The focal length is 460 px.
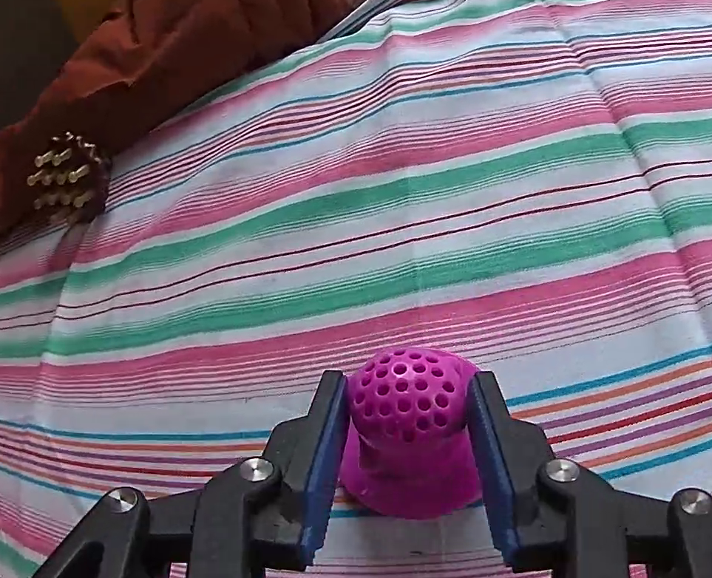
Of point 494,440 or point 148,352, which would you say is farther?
point 148,352

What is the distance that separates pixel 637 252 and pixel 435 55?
0.513 feet

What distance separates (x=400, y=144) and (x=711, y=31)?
204 mm

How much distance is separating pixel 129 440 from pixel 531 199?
0.20 metres

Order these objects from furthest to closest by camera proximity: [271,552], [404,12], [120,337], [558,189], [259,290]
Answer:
[404,12], [120,337], [259,290], [558,189], [271,552]

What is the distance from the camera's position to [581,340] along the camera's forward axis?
0.14 metres

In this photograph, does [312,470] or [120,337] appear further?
[120,337]

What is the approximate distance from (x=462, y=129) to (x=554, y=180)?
2.06 inches

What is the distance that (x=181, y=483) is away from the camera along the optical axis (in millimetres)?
166

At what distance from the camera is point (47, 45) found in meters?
0.68

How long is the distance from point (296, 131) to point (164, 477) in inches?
7.30

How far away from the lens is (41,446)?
0.660 feet

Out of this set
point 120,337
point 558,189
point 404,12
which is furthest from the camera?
point 404,12

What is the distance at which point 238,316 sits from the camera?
0.19m

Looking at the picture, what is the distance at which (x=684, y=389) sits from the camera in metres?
0.11

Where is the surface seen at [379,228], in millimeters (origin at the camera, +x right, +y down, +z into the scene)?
(10, -25, 187)

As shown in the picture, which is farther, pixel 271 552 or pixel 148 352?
pixel 148 352

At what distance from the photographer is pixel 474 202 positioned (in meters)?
0.18

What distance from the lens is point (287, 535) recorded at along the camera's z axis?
0.229 feet

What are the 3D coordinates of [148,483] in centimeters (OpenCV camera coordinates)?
(-9.1, 8.4, 17.0)

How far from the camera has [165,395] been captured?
0.613 feet

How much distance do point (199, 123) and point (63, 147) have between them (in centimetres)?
9.8

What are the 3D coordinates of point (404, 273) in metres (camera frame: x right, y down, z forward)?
(0.019, -0.006, 0.173)
